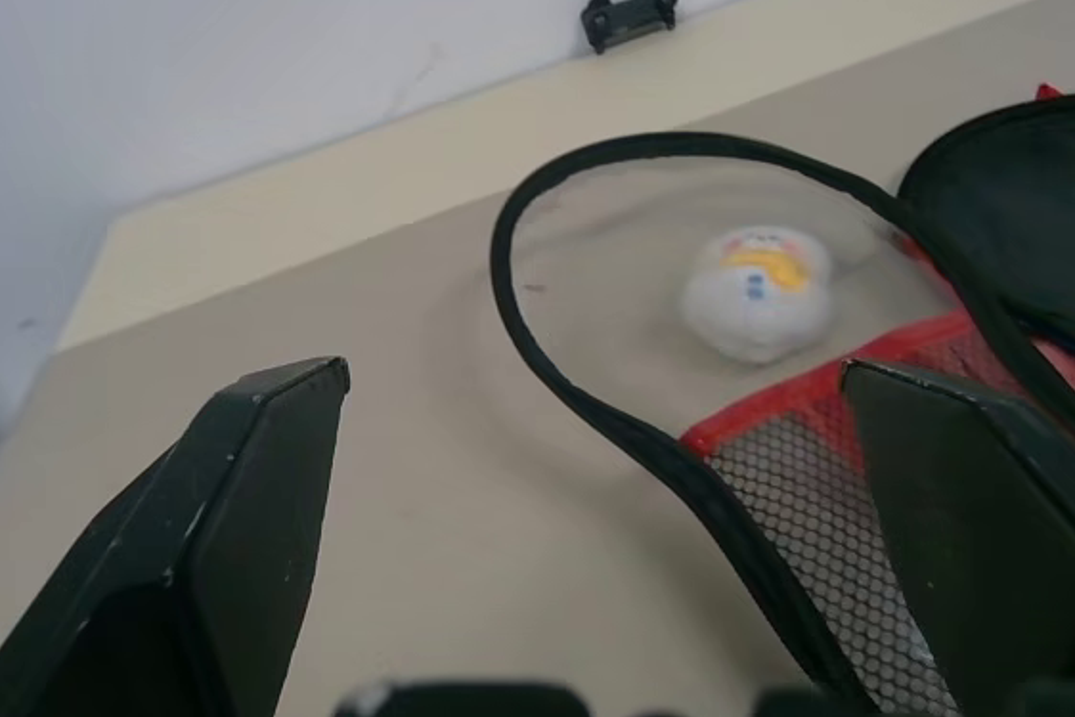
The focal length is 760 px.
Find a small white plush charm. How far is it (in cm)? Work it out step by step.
Pixel: (758, 301)
Opposite edges: (683, 295), (831, 295)
Size in pixels = 831 - 683 = 148 px
Actual size ≈ 5.1 cm
Depth = focal length * actual size / size in pixels = 760 * 5.1 / 148 = 26.2 cm
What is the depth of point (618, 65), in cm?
58.9
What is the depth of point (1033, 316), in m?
0.236
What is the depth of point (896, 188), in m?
0.335
